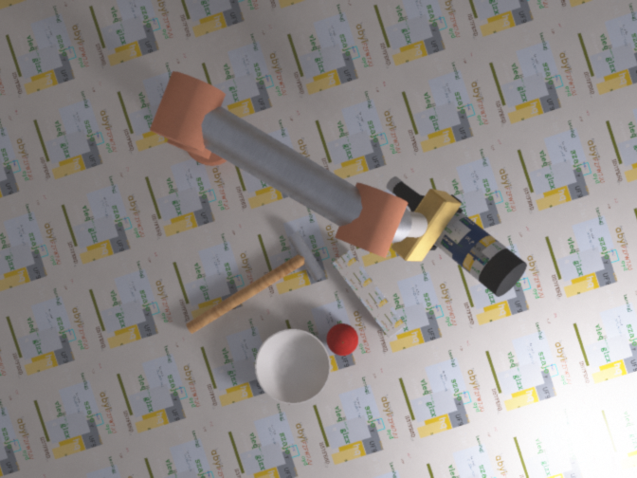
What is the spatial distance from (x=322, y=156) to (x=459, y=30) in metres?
0.387

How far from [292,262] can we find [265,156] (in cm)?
46.8

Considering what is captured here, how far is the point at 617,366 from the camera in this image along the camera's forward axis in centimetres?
143.1

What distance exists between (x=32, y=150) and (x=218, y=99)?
0.664m

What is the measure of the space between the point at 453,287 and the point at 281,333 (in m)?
0.376

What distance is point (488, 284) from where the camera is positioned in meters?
1.165

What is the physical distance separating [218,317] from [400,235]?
1.723ft

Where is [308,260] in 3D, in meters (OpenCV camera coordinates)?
(-0.021, 0.045, 1.406)

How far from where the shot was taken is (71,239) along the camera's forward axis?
143.6 cm

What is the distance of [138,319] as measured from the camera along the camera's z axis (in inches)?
56.62

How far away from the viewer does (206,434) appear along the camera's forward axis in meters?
1.442

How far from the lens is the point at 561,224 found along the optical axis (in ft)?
4.679

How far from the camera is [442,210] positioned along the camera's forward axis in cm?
113.1

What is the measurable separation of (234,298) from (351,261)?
0.843ft

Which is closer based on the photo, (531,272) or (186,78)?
(186,78)

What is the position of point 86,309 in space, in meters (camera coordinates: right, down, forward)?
(-0.500, 0.152, 1.439)

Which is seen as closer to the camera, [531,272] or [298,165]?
[298,165]

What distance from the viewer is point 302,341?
1426 mm

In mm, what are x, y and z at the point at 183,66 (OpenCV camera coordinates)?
(-288, -366, 1426)

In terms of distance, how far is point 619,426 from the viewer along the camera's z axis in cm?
143.4
